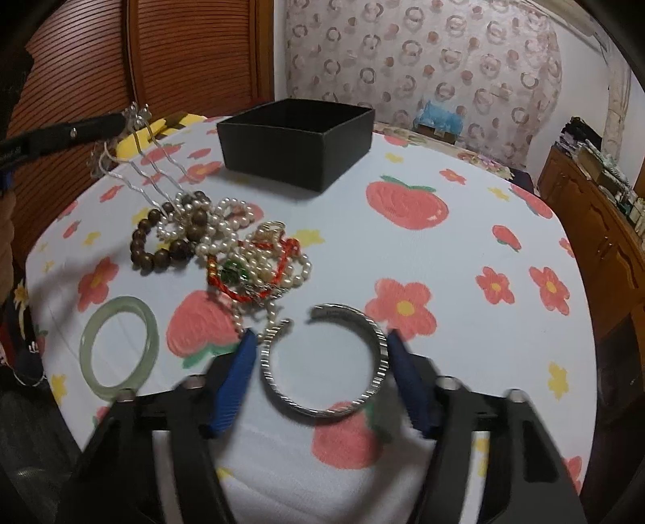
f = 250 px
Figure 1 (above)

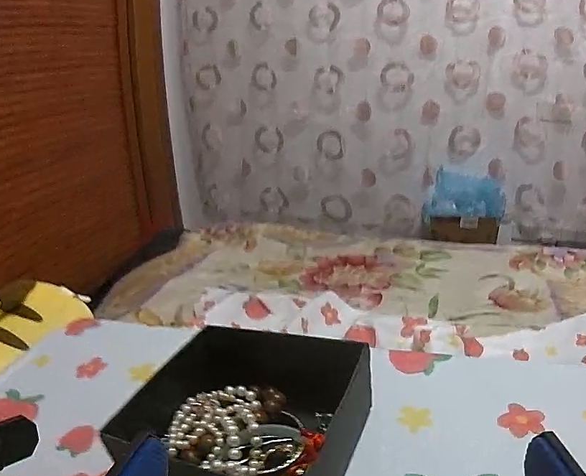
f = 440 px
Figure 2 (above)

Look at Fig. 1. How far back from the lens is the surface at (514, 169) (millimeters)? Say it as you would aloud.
Nine hundred ninety-nine millimetres
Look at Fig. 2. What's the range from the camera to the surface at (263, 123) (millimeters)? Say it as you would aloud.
Two thousand two hundred twelve millimetres
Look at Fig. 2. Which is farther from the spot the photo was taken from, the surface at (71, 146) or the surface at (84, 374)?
The surface at (71, 146)
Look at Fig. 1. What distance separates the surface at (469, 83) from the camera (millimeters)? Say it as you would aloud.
One thousand two hundred nine millimetres
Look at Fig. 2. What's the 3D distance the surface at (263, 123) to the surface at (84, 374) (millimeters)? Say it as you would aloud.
One thousand nine hundred sixty-three millimetres
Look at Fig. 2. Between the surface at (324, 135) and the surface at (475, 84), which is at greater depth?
The surface at (324, 135)
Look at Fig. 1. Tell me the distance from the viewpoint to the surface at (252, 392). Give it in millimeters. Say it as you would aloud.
One hundred nine millimetres
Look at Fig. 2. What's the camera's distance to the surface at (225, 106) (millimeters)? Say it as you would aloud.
Two thousand two hundred forty-five millimetres
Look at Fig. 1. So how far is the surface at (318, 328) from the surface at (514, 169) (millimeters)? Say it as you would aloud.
One thousand five hundred twenty-six millimetres
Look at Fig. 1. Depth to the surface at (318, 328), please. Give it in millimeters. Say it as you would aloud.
One hundred thirty-three millimetres
